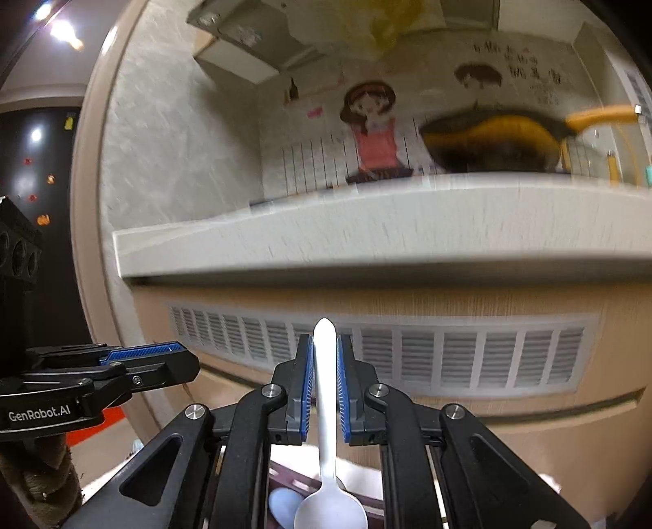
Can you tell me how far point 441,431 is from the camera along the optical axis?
2.45 inches

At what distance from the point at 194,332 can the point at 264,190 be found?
713 millimetres

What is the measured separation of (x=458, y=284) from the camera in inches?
7.00

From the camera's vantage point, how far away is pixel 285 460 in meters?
0.279

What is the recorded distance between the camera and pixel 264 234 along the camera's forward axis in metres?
0.222

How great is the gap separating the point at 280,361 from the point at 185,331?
0.206 meters

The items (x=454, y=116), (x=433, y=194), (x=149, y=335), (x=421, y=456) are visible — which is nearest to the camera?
(x=421, y=456)

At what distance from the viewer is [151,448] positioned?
44 millimetres

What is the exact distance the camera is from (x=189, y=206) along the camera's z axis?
0.635 meters

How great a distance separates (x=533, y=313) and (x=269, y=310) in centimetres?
26.0

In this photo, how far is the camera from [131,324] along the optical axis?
1.540ft

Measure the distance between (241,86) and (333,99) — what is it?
15.84 inches

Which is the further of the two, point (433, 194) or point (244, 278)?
point (244, 278)

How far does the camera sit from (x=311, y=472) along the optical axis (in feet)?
0.830

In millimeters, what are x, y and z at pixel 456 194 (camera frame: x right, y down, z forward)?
(87, -54, 144)

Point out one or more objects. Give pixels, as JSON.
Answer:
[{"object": "white plastic spoon", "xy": [326, 411]}]

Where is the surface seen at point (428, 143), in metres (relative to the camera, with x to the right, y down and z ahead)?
(0.199, -0.254, 0.405)

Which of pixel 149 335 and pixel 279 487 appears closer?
pixel 279 487
